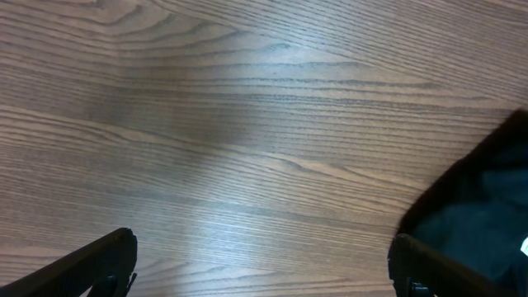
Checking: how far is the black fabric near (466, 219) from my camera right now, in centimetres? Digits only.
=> 33.9
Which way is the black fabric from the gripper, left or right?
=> right
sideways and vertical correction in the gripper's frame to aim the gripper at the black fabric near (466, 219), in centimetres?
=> 25.8 right, then 15.7 down
